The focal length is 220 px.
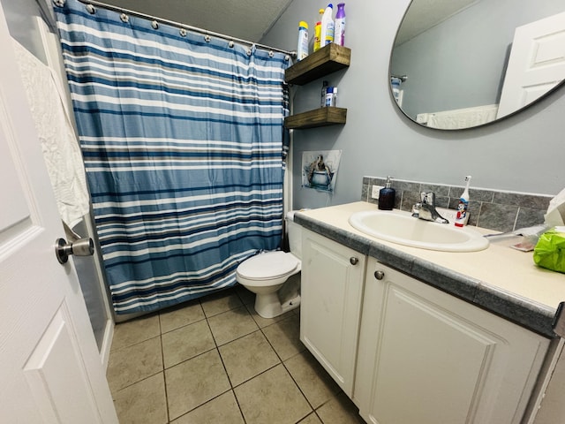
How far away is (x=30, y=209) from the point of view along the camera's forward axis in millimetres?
451

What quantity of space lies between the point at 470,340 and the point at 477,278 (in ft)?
0.54

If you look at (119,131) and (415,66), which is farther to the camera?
(119,131)

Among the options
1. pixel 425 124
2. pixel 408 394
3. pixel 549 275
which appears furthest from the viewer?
pixel 425 124

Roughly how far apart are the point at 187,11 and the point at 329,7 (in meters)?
1.21

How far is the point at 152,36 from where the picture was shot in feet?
4.32

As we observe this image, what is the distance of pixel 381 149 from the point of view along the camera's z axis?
1247 millimetres

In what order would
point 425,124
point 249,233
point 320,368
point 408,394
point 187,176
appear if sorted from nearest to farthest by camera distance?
point 408,394, point 425,124, point 320,368, point 187,176, point 249,233

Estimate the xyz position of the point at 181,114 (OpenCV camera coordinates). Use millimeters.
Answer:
(-664, -641, 1457)

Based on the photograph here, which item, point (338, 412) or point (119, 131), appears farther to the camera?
point (119, 131)

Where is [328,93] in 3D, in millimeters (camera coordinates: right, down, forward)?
(295, -756, 1411)

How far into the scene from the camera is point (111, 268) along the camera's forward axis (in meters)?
1.44

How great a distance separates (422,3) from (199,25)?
71.8 inches

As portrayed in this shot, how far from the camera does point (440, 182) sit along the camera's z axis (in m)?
1.02

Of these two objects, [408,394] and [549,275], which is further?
[408,394]

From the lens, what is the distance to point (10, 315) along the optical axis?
0.34 m

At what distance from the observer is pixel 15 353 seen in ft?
1.14

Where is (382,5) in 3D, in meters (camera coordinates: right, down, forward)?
(0.51, -1.05, 1.13)

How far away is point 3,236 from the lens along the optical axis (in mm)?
365

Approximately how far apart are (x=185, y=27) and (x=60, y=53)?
683mm

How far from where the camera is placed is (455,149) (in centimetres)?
96

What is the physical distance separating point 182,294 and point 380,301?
148 cm

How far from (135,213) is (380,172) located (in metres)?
1.54
